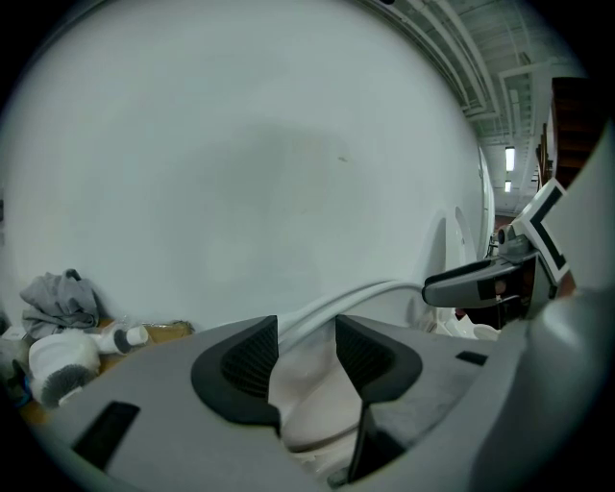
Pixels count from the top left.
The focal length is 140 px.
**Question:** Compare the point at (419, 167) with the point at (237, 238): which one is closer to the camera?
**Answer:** the point at (237, 238)

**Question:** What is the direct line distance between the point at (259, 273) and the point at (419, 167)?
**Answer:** roughly 71.8 centimetres

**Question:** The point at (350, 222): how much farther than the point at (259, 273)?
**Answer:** roughly 6.9 centimetres

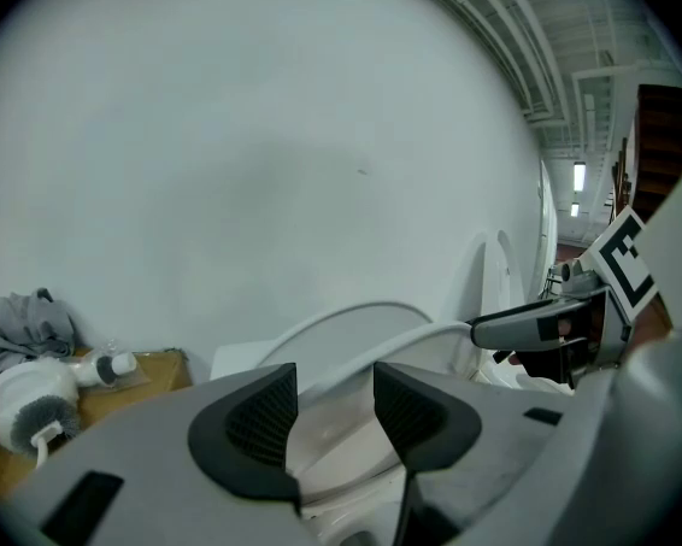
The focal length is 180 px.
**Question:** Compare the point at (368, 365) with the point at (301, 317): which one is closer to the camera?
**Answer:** the point at (368, 365)

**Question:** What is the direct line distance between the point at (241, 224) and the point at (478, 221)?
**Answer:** roughly 89.1 centimetres

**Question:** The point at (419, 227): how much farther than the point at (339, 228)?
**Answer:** roughly 11.7 centimetres

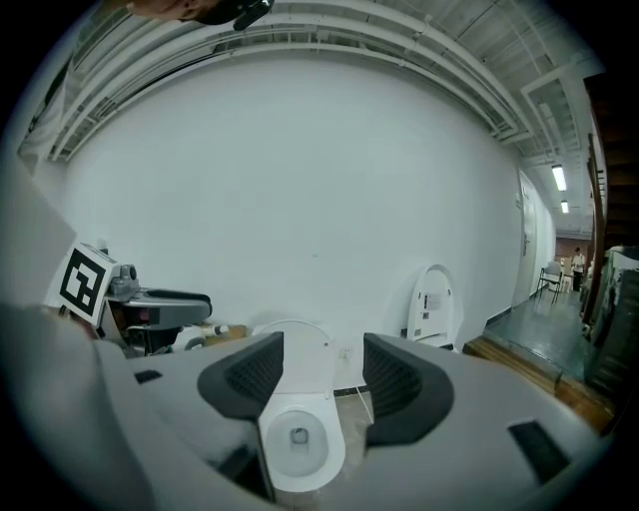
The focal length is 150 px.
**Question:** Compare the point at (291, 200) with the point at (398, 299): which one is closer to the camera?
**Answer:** the point at (291, 200)

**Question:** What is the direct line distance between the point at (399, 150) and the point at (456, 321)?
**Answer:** roughly 116.2 centimetres

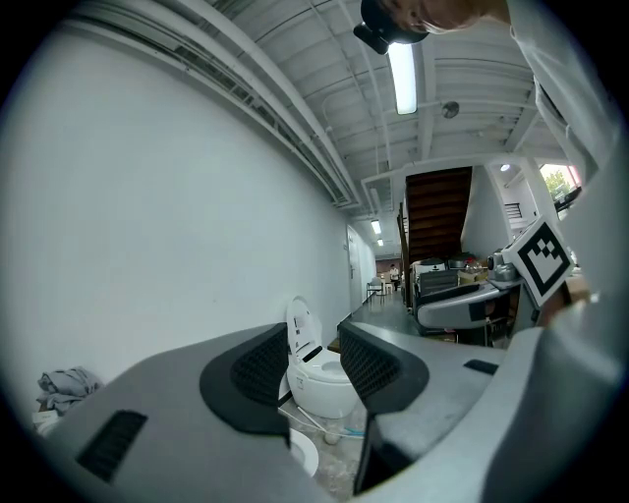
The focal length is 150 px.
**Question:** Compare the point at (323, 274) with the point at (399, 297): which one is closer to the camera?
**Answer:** the point at (323, 274)

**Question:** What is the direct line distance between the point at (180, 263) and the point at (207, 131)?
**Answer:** roughly 91.9 centimetres

